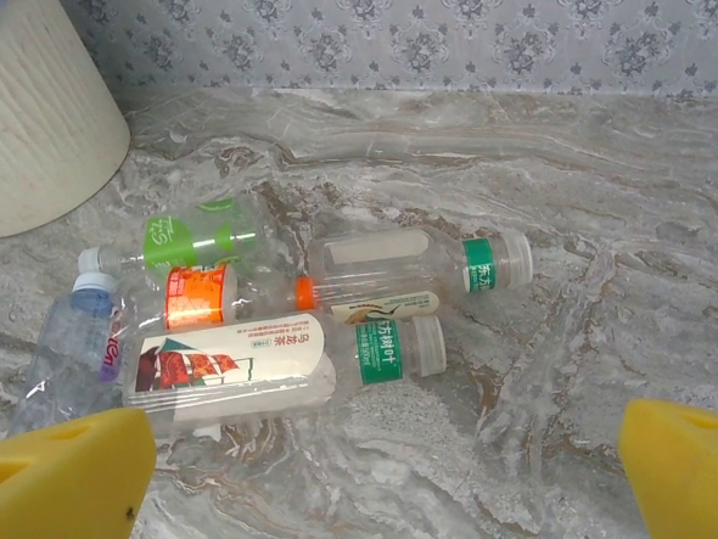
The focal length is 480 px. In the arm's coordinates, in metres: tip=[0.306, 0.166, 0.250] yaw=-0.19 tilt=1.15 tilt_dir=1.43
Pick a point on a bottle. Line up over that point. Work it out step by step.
Bottle: pixel (291, 363)
Going straight down, the gripper lands: below the image
Error right in the image ≈ -0.079 m
Error up in the image ≈ 0.104 m
Image right, in the arm's axes = (cos(yaw), sin(yaw)) = (cos(-0.19), sin(-0.19)) = (0.982, -0.189)
Image up, in the arm's axes = (-sin(yaw), cos(yaw)) = (0.189, 0.982)
Move = error right × image right + error up × image up = -0.079 × (0.982, -0.189) + 0.104 × (0.189, 0.982) = (-0.058, 0.117) m
Goal = tip + move = (0.306, 0.166) + (-0.058, 0.117) = (0.248, 0.283) m
Length of the move = √((-0.058)² + 0.117²) = 0.131 m
Already lined up (within 0.02 m)? 0.131 ≥ 0.02, so no
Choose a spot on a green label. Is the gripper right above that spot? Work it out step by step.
Green label: pixel (377, 337)
Going straight down, the gripper lands: below the image
Error right in the image ≈ -0.027 m
Error up in the image ≈ 0.125 m
Image right, in the arm's axes = (cos(yaw), sin(yaw)) = (cos(-0.19), sin(-0.19)) = (0.982, -0.189)
Image up, in the arm's axes = (-sin(yaw), cos(yaw)) = (0.189, 0.982)
Move = error right × image right + error up × image up = -0.027 × (0.982, -0.189) + 0.125 × (0.189, 0.982) = (-0.003, 0.128) m
Goal = tip + move = (0.306, 0.166) + (-0.003, 0.128) = (0.303, 0.294) m
Length of the move = √((-0.003)² + 0.128²) = 0.128 m
Lined up (within 0.02 m)? 0.128 ≥ 0.02, so no
